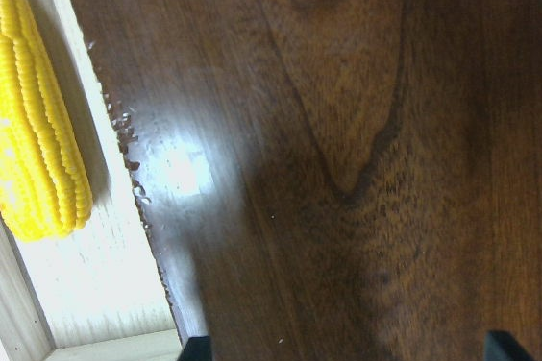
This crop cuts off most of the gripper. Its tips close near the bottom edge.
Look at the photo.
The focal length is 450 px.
Input: gripper pushed 7 centimeters where it points... still short of the corn?
[A] Yes [B] No
Output: A
Input: Which way should you move, and how far in each direction, so you point directly at the corn?
[A] right by 16.5 centimeters, down by 4.0 centimeters [B] right by 16.5 centimeters, up by 4.0 centimeters [C] left by 16.5 centimeters, up by 4.0 centimeters [D] left by 16.5 centimeters, down by 4.0 centimeters
Output: C
